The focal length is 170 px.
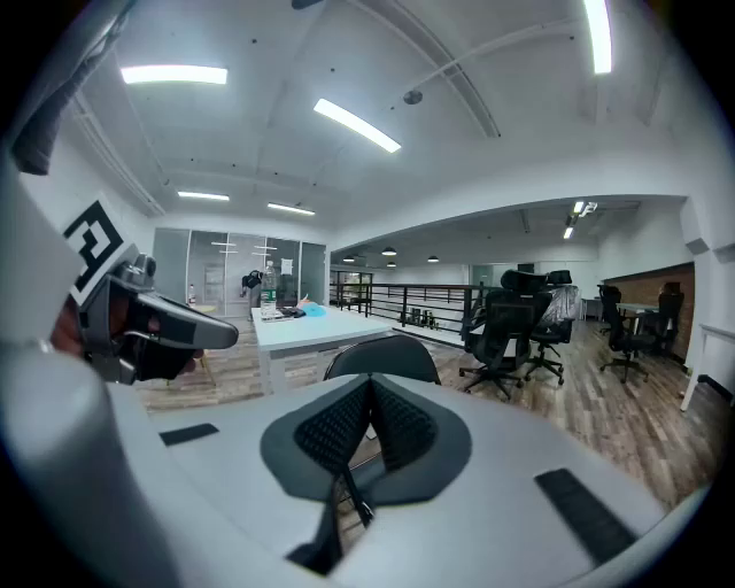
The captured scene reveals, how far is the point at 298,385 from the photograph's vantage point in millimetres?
1526
